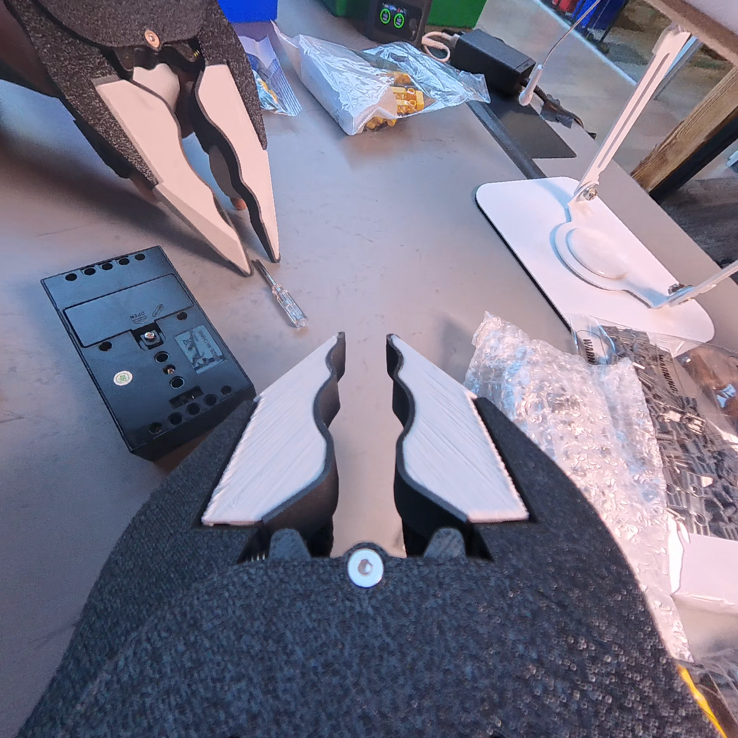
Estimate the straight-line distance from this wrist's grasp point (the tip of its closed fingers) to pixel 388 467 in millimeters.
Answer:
74

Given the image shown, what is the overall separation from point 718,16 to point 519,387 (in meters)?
0.22

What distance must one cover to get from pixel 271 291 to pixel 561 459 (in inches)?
7.64

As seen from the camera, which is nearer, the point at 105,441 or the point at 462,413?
the point at 462,413

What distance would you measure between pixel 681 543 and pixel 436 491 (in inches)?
7.72

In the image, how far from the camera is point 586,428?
0.16 m

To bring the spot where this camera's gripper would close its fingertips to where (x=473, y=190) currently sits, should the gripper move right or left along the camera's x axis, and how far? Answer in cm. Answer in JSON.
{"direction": "right", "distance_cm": 10.6}

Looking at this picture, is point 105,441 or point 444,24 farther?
point 444,24

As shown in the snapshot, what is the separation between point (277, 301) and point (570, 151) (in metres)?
0.44

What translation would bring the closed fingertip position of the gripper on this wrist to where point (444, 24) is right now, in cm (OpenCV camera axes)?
(12.1, -53.3, 34.0)

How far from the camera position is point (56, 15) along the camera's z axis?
0.412 feet

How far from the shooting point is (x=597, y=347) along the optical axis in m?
0.24

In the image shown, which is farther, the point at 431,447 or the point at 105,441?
the point at 105,441

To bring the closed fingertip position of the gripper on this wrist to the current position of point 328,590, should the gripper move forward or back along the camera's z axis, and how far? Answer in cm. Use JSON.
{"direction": "back", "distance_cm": 10.4}

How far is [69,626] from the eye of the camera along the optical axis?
0.12 m

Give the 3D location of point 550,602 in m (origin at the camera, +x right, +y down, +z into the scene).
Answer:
(0.028, 0.036, 0.048)

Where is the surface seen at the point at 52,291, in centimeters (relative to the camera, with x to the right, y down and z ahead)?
(-15.5, -3.8, 15.2)

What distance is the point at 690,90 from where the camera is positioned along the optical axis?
3.10 metres

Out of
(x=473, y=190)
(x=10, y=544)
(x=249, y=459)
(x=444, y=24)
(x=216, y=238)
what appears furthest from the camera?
(x=444, y=24)

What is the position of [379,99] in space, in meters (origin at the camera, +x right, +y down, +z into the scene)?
(0.010, -0.255, 0.293)

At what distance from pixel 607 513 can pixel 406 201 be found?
0.27m

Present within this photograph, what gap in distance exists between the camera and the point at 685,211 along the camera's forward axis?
194.8 centimetres

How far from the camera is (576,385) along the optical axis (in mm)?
180

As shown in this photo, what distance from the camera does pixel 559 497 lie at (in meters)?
0.07

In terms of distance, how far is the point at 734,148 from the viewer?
2.61 meters

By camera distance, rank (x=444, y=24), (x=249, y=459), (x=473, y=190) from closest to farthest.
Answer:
1. (x=249, y=459)
2. (x=473, y=190)
3. (x=444, y=24)

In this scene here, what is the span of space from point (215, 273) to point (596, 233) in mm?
349
